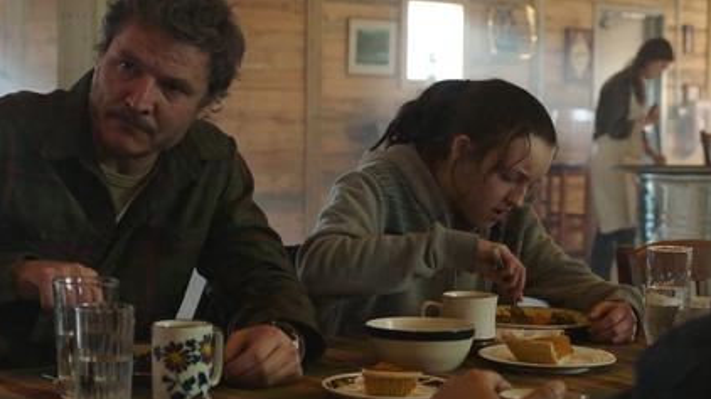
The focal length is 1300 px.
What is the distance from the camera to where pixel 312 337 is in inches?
87.9

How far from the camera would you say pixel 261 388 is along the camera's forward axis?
1964mm

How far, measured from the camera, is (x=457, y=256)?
2.71 metres

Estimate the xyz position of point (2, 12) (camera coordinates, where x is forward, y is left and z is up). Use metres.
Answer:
(8.30, 2.27, 1.20)

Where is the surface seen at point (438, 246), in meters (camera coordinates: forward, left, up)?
(2.71, -0.17, -0.10)

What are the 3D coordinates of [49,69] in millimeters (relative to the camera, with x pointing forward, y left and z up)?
(8326, 1974, 838)

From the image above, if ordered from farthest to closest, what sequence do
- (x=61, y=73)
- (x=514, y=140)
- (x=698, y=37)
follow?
1. (x=698, y=37)
2. (x=61, y=73)
3. (x=514, y=140)

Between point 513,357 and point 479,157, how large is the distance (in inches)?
34.6

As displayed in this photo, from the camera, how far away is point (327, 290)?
278 cm

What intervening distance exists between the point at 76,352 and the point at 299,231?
8168 millimetres

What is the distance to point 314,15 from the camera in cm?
968

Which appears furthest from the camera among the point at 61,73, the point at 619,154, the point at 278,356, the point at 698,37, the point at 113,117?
the point at 698,37

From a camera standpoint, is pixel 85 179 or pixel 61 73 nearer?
pixel 85 179

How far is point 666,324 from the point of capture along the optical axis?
2332 mm

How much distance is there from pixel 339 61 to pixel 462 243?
24.0ft

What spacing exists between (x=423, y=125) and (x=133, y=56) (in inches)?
33.9

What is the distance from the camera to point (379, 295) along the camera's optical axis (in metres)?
2.85

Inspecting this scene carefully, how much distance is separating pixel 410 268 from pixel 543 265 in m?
0.50

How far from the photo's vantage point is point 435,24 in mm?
10530

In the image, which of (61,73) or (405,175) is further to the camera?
(61,73)

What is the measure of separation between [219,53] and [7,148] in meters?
0.47

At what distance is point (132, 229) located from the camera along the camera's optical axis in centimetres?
253

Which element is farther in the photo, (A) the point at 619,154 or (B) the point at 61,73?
(A) the point at 619,154
